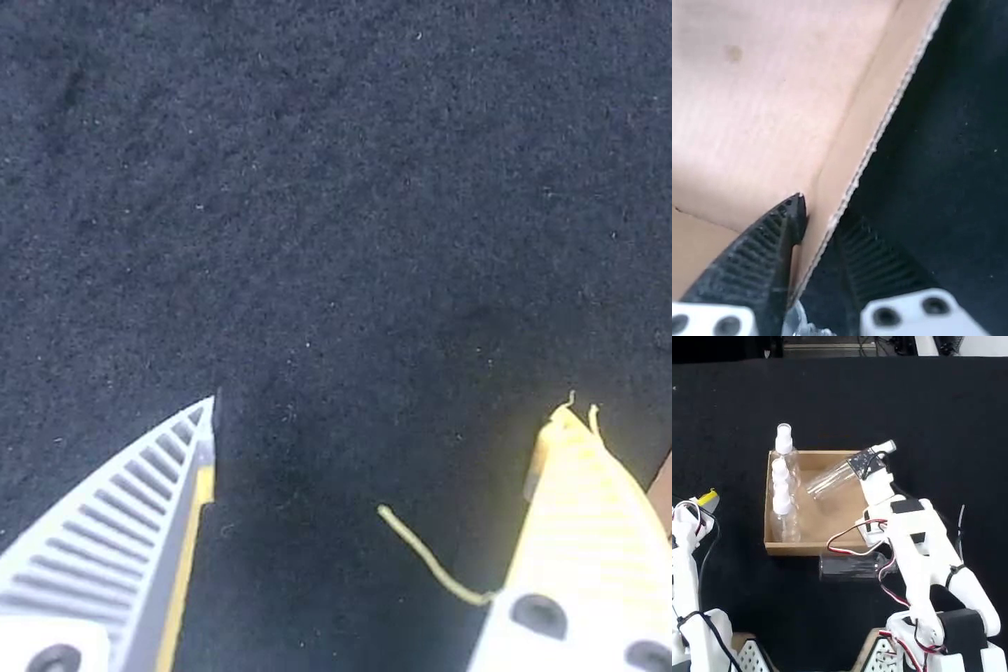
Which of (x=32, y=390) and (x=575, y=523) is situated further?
(x=32, y=390)

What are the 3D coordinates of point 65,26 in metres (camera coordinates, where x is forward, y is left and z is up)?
(0.156, 0.068, 0.077)

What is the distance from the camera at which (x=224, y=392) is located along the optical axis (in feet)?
0.52

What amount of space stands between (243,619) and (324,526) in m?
0.03

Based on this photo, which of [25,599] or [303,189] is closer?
[25,599]

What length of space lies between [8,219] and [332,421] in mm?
94

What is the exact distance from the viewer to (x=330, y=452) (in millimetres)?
166

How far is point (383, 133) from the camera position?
0.18m

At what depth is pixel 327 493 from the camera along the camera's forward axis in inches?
6.49

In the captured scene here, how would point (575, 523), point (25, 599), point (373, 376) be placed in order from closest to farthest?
point (25, 599) < point (575, 523) < point (373, 376)

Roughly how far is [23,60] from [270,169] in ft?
0.22

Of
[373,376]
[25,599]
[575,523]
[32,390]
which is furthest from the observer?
[373,376]

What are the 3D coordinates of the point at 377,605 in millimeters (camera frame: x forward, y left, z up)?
(166, -10, -69)

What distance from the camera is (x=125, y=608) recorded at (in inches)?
2.99

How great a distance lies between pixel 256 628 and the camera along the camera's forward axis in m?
0.16

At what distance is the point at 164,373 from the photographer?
15.5 cm

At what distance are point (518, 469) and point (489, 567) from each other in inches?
1.08

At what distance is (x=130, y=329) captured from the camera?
0.15 metres

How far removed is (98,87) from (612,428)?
0.555 ft

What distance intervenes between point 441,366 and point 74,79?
4.76 inches

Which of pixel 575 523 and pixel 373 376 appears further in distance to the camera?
pixel 373 376

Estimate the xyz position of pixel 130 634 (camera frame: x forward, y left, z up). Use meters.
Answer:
(0.072, 0.023, -0.034)

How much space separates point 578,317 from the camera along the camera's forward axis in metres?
0.19
